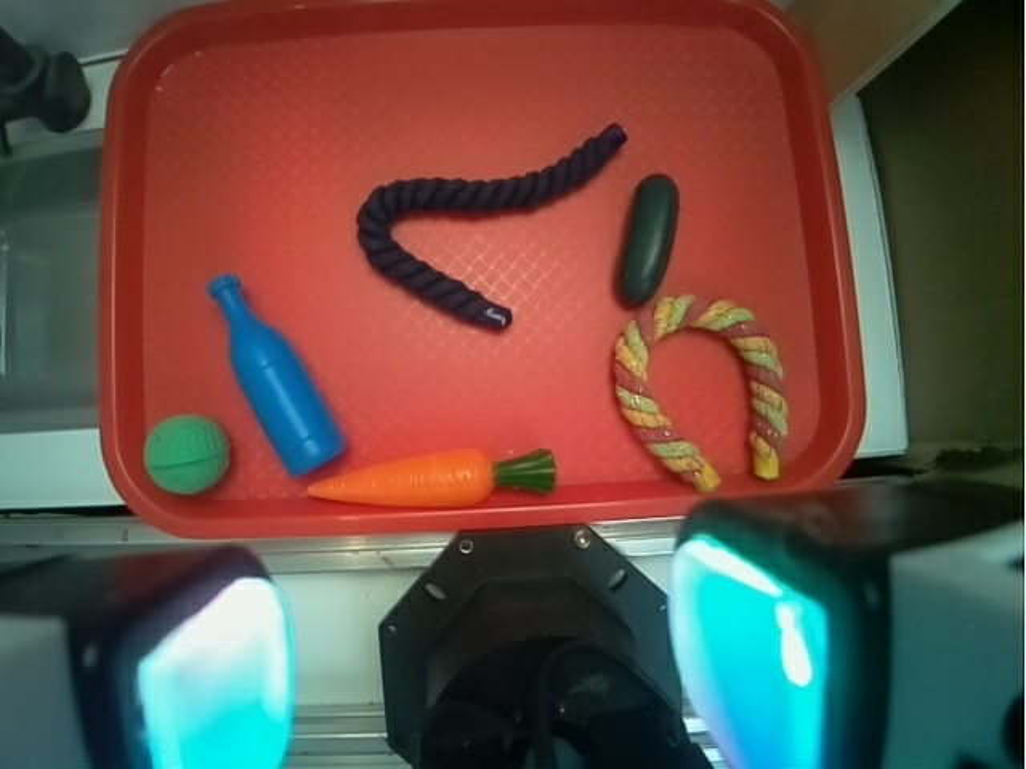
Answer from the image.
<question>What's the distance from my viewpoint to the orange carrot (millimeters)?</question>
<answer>I'd say 249 millimetres.</answer>
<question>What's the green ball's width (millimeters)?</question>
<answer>Approximately 40 millimetres.</answer>
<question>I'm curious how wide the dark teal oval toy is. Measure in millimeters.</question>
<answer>Around 24 millimetres, I'd say.</answer>
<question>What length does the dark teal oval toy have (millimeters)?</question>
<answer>I'd guess 67 millimetres.</answer>
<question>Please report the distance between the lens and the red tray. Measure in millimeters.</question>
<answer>That's 274 millimetres.</answer>
